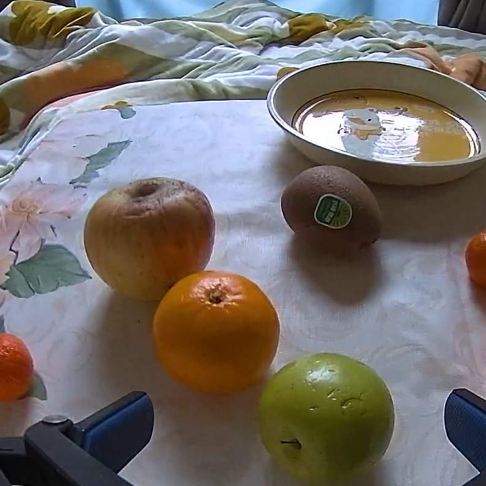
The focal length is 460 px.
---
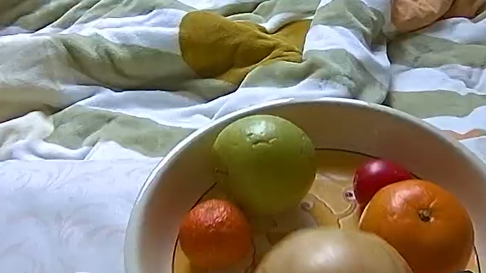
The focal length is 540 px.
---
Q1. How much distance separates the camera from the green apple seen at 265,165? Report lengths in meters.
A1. 0.265

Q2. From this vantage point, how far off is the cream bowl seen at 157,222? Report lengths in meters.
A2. 0.265

